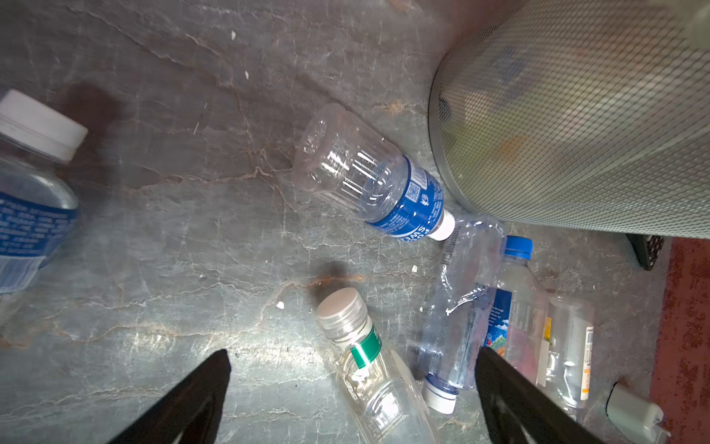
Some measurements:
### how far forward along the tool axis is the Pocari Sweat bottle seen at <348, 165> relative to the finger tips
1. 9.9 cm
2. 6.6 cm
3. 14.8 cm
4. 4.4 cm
1.

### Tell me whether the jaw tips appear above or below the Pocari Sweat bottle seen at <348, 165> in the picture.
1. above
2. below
2.

